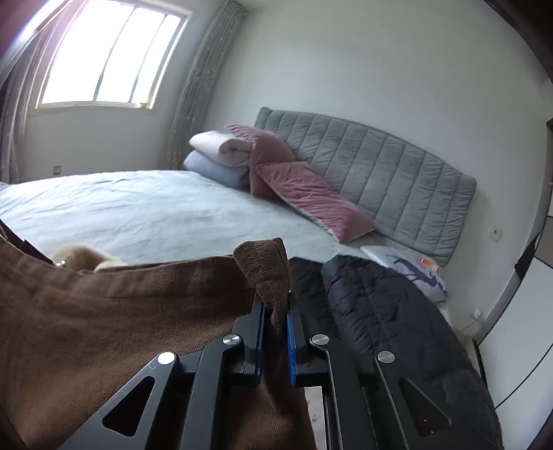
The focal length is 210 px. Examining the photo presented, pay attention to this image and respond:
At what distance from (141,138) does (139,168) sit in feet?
1.134

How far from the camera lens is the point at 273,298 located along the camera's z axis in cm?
10.3

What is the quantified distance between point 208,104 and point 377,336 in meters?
2.683

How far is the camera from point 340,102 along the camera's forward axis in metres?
1.331

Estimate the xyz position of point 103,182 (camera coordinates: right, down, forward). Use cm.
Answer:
(-81.9, -28.5, 73.3)

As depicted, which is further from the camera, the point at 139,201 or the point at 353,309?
the point at 139,201

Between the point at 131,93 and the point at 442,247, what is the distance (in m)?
3.047

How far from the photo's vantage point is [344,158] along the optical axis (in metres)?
1.334

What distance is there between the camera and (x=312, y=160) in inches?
56.77

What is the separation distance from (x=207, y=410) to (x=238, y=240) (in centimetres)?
62.5

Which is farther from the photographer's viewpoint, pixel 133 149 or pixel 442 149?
pixel 133 149

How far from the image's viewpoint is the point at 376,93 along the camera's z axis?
45.93 inches

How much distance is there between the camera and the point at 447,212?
3.350 ft

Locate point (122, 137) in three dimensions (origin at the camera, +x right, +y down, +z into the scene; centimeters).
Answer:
(-159.2, -108.1, 157.8)

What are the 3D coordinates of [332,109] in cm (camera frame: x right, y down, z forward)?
(42.8, -102.4, 138.1)

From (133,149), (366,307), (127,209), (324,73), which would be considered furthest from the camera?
(133,149)

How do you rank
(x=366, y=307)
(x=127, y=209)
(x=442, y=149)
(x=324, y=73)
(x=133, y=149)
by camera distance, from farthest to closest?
(x=133, y=149)
(x=324, y=73)
(x=442, y=149)
(x=127, y=209)
(x=366, y=307)

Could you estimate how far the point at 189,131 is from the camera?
2.043 metres

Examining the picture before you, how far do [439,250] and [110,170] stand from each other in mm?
2912

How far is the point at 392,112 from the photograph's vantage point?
1.144m

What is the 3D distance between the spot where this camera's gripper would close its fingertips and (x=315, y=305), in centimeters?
28.0

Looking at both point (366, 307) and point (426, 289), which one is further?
point (426, 289)

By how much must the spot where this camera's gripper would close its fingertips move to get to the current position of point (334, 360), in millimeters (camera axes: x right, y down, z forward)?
(19, 3, -66)

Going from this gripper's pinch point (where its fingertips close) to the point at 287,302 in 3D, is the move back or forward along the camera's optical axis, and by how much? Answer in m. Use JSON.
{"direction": "back", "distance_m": 0.025}

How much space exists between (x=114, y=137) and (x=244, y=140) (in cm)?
155.6

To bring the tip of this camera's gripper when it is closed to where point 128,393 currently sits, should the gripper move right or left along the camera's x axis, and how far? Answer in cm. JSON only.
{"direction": "left", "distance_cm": 4.6}

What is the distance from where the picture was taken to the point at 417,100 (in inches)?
39.93
